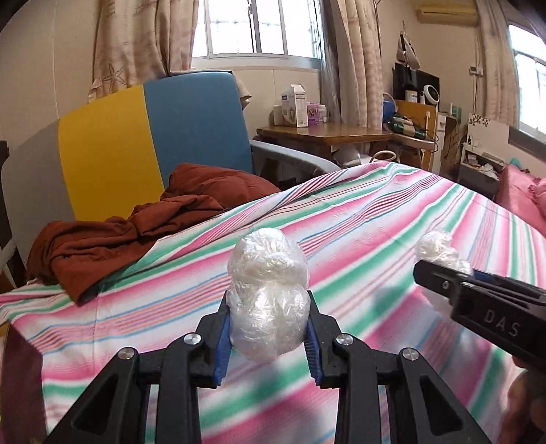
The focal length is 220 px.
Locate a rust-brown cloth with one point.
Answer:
(130, 234)

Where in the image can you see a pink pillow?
(530,198)

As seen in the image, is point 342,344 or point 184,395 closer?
point 184,395

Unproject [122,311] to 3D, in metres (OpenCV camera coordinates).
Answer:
(-0.154, 0.088, 0.176)

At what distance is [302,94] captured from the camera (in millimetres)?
990

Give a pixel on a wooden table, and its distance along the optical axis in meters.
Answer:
[326,134], 0.854 meters

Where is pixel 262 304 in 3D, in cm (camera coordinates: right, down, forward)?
(-0.5, 3.7, 9.5)

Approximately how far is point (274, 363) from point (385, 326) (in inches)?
3.79

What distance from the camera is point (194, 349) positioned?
66mm

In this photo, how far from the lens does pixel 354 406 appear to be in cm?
4.1

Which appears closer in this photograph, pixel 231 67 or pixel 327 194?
pixel 327 194

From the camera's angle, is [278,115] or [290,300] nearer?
[290,300]

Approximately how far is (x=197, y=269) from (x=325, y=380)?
0.668 feet

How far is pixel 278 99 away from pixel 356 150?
1.958 ft

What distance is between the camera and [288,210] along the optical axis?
13.38 inches

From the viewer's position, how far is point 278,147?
31.39 inches

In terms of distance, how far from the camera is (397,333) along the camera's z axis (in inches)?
5.76

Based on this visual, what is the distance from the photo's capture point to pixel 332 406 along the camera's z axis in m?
0.103

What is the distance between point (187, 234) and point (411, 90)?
233.7 cm

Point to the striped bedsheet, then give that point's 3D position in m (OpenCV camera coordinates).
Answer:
(377, 220), at (0.153, -0.004, 0.302)

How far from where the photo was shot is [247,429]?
0.302ft
